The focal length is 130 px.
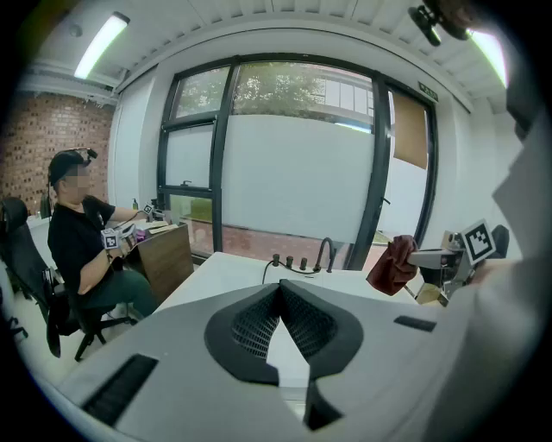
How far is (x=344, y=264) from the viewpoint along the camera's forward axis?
133.6 cm

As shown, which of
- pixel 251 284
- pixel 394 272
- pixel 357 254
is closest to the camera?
pixel 394 272

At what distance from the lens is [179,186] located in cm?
123.5

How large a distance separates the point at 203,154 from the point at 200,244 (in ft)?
3.423

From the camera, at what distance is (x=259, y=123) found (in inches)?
40.87

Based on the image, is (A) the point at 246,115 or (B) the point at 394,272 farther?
(A) the point at 246,115

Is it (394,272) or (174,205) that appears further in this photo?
(174,205)

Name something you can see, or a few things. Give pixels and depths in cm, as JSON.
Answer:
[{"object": "cloth", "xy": [392, 263], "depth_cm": 22.1}]

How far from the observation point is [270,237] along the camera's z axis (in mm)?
1317

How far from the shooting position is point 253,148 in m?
1.101

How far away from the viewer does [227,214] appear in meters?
1.299

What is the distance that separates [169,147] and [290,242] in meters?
1.763

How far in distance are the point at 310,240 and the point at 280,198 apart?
50.7 cm

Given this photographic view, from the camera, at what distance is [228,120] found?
1046 millimetres

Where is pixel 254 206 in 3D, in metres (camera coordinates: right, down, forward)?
(-0.227, -0.135, 1.246)

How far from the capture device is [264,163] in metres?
1.130

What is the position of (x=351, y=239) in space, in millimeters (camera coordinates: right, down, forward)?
(769, 197, 1241)

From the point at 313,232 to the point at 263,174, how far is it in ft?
2.408
